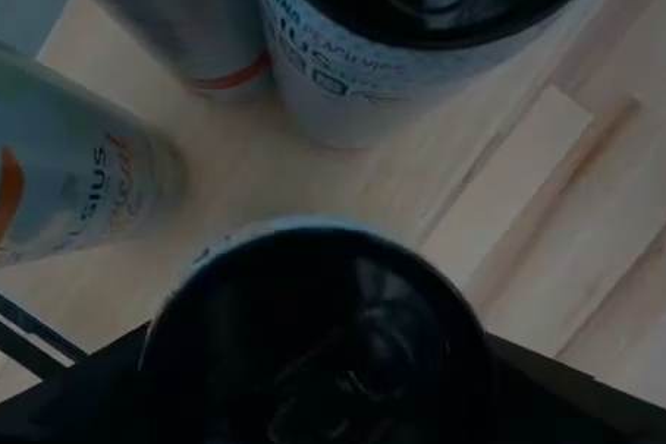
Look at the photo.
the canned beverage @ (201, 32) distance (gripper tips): 9 cm
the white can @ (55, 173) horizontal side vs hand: Left
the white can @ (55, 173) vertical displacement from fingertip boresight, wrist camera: Up: 4 cm
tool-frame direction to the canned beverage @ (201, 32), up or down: Up
